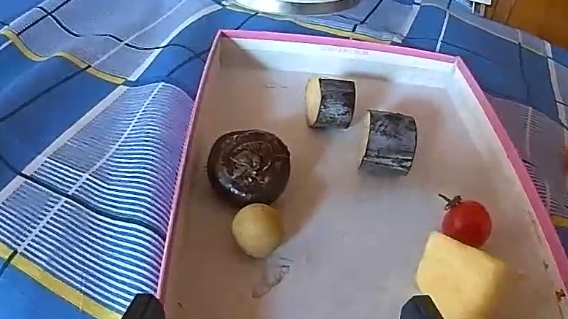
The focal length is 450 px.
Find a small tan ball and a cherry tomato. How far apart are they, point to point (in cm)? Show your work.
Small tan ball: at (257, 231), depth ≈ 19.9 cm
Cherry tomato: at (468, 222), depth ≈ 21.3 cm
Gap across the image ≈ 10.5 cm
Depth gap = 21.3 - 19.9 = 1.4 cm
Total distance = √(gap across the image² + depth gap²) = √(10.5² + 1.4²) = 10.6 cm
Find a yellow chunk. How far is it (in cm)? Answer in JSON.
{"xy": [460, 280], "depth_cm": 17.9}
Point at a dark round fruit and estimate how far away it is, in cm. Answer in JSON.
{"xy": [248, 167], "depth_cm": 22.1}
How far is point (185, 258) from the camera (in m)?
0.20
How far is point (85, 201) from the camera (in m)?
0.23
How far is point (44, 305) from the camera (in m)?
0.18
